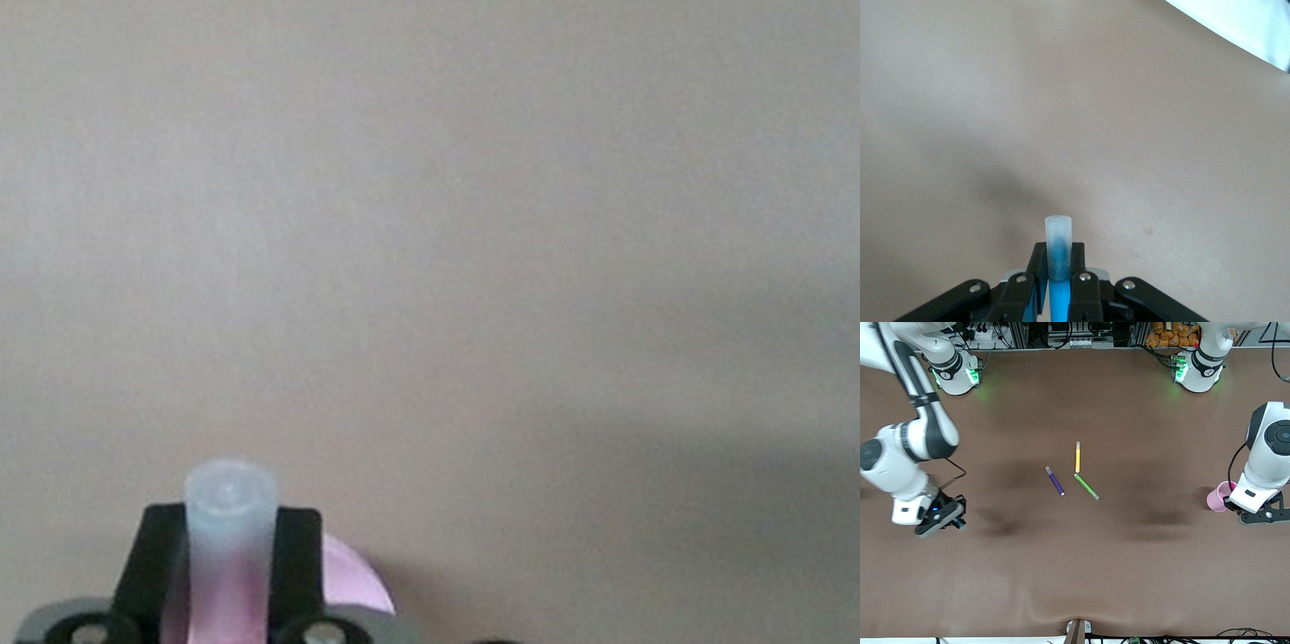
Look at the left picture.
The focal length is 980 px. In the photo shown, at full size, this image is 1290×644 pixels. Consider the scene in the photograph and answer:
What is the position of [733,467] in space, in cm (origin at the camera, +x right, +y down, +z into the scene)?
(10.4, 5.0, 36.1)

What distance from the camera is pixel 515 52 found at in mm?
359

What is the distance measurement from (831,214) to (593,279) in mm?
82

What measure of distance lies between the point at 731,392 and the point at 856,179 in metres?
0.08

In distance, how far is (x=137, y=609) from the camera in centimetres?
12.8

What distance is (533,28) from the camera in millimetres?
357

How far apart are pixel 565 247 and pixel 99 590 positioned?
23.0 cm

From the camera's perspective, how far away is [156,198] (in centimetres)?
37.7

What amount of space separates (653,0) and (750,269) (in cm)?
10.1

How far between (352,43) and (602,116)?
0.10 meters

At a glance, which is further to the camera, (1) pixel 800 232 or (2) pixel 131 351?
(2) pixel 131 351

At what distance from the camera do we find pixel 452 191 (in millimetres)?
364

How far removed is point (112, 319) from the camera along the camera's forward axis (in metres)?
0.38

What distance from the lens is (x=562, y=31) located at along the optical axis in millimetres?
356

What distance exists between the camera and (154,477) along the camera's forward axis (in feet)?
1.26

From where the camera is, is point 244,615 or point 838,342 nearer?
point 244,615

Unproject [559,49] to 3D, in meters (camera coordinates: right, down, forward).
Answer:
(0.047, -0.100, 0.357)

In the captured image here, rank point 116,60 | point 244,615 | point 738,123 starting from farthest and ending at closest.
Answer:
1. point 116,60
2. point 738,123
3. point 244,615

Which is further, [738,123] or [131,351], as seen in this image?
[131,351]

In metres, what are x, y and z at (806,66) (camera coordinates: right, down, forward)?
(0.128, -0.089, 0.349)

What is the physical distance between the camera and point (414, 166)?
1.198 feet

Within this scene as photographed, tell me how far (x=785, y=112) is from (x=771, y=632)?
0.591 feet

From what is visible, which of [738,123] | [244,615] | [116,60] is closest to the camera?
[244,615]
